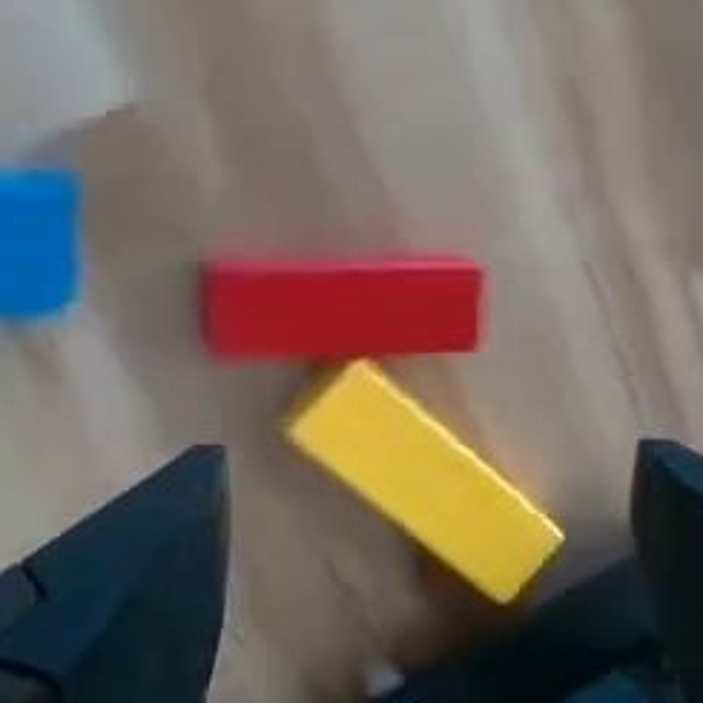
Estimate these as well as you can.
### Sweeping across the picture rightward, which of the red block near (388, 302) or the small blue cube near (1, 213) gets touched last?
the red block

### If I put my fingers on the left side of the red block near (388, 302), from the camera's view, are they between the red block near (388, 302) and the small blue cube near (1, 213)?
yes

